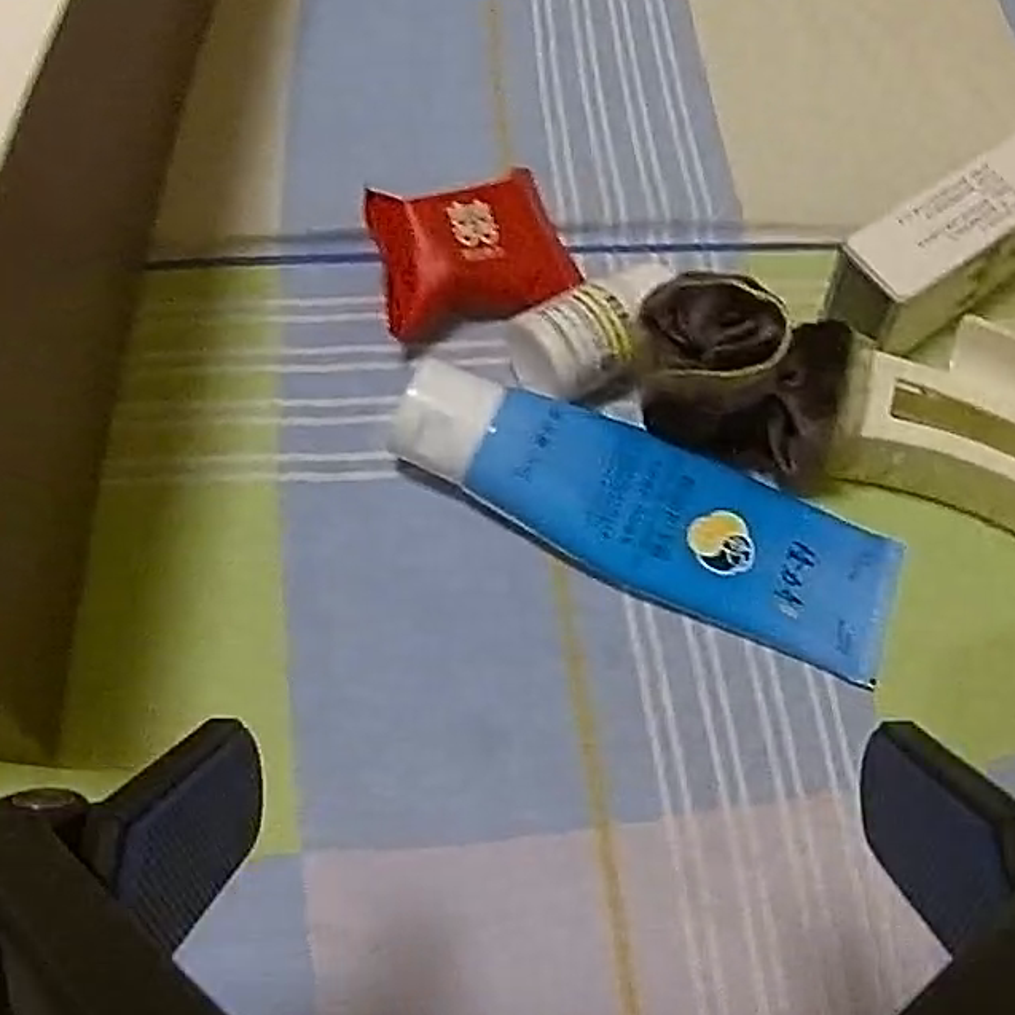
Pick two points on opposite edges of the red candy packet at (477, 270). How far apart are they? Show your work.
Actual size ≈ 3.8 cm
Edge pixels: (459, 189), (488, 318)
Size in the image = √((488 - 459)² + (318 - 189)²) = 132 px
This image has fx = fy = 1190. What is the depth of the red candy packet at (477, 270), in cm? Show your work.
Distance from the camera = focal length × actual size / size in the image = 1190 × 3.8 / 132 = 34.3 cm
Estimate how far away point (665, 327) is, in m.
0.307
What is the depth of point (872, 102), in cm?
41.7
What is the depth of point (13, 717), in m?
0.225
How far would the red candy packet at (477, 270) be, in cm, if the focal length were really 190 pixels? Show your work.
Distance from the camera = focal length × actual size / size in the image = 190 × 3.8 / 132 = 5.5 cm
